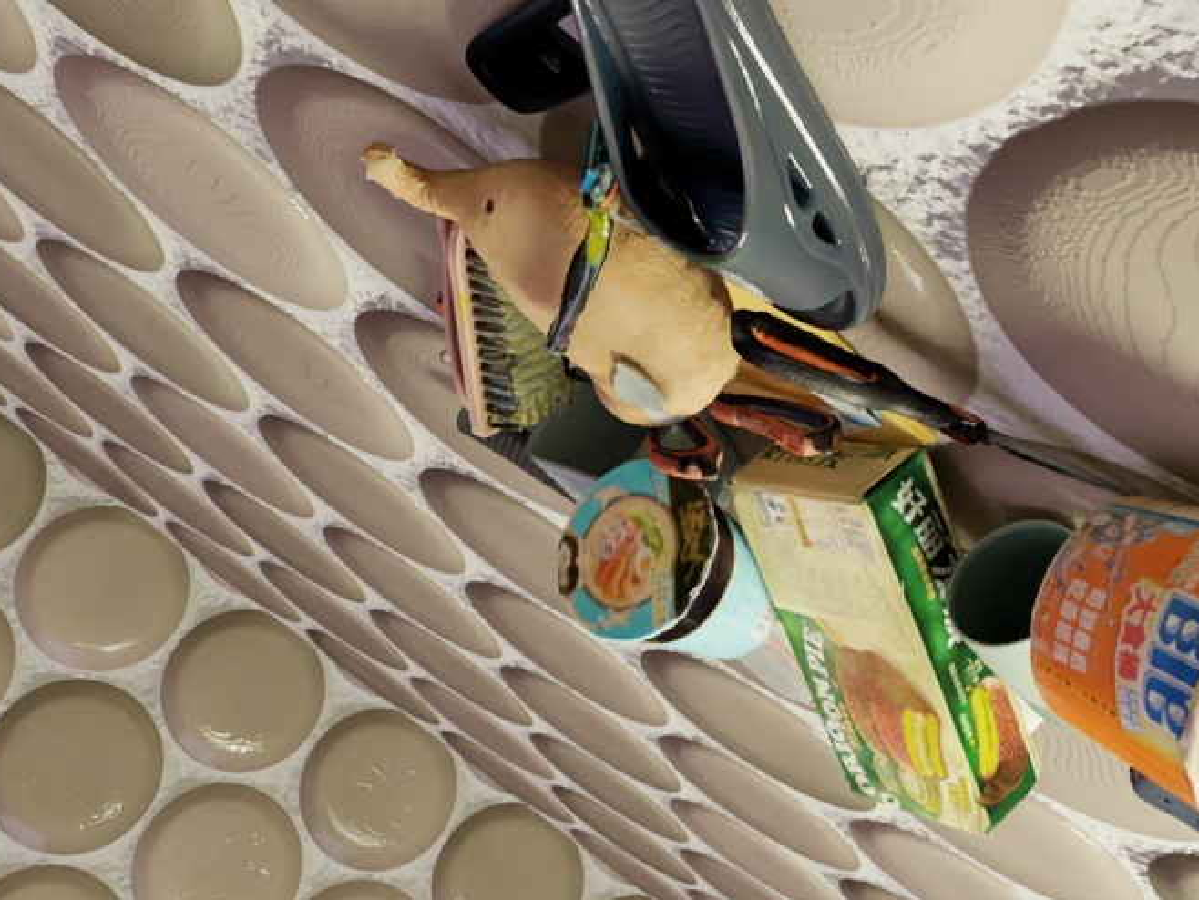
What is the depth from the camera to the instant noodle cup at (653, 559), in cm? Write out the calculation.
Edges: (557, 580), (764, 580)
Physical size across the view ≈ 12.6 cm
Size in pixels = 764 - 557 = 207 px
Focal length ≈ 1670 px
Distance = focal length · physical size / size in pixels = 1670 · 12.6 / 207 = 101.7 cm
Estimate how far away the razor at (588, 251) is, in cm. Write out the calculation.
Edges: (601, 126), (555, 354)
Physical size across the view ≈ 11.3 cm
Size in pixels = √((601 - 555)² + (354 - 126)²) = 233 px
Distance = focal length · physical size / size in pixels = 1670 · 11.3 / 233 = 81.0 cm
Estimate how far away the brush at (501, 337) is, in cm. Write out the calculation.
Edges: (449, 221), (519, 432)
Physical size across the view ≈ 13.3 cm
Size in pixels = √((519 - 449)² + (432 - 221)²) = 222 px
Distance = focal length · physical size / size in pixels = 1670 · 13.3 / 222 = 100.0 cm
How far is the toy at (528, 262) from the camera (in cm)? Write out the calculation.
Edges: (382, 142), (674, 422)
Physical size across the view ≈ 21.5 cm
Size in pixels = √((674 - 382)² + (422 - 142)²) = 405 px
Distance = focal length · physical size / size in pixels = 1670 · 21.5 / 405 = 88.7 cm
